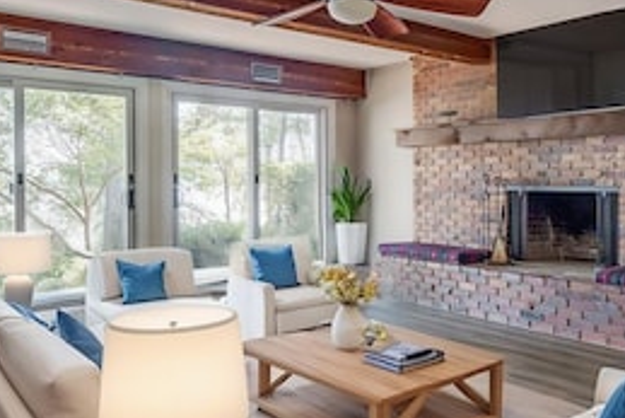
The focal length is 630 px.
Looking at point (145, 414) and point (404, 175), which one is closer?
point (145, 414)

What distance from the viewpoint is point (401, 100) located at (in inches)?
268

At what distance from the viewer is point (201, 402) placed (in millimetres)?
1387

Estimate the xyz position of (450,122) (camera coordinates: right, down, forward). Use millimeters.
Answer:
(1399, -867, 6011)

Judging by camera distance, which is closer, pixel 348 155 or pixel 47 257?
pixel 47 257

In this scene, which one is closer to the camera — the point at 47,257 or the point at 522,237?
the point at 47,257

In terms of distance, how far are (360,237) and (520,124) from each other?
8.49 ft

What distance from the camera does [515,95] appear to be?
5231 millimetres

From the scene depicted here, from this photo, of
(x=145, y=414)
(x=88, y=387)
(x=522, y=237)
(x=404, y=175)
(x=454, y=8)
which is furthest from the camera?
(x=404, y=175)

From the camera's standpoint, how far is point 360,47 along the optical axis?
5.85 metres

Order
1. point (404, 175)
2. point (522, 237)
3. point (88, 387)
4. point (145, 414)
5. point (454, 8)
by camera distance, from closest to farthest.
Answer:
point (145, 414)
point (88, 387)
point (454, 8)
point (522, 237)
point (404, 175)

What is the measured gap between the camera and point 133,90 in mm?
6201

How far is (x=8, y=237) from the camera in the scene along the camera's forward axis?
3.93 meters

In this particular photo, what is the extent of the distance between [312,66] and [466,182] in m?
2.16

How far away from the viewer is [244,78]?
20.9 feet

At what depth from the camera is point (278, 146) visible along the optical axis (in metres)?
7.12

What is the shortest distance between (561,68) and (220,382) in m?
4.36

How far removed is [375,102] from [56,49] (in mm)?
3240

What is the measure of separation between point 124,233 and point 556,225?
3.94 m

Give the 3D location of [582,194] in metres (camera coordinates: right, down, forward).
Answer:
(2.30, -0.13, 4.95)

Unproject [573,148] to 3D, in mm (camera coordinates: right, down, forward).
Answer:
(2193, -508, 4894)

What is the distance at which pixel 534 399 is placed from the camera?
333cm

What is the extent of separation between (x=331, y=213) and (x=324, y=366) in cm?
431
